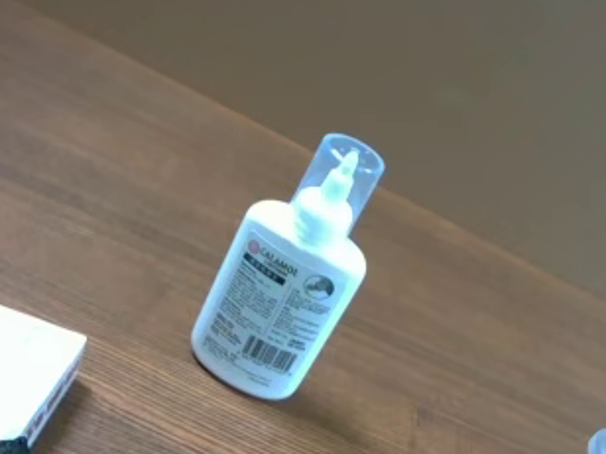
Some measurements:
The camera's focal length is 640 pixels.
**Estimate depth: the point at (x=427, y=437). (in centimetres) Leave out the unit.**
36.2

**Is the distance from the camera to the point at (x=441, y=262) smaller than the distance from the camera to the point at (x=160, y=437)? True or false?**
False.

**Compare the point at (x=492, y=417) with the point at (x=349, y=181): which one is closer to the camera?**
point at (x=349, y=181)

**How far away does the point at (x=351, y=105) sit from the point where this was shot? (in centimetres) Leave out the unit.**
60.1

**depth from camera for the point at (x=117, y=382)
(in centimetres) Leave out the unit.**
30.7

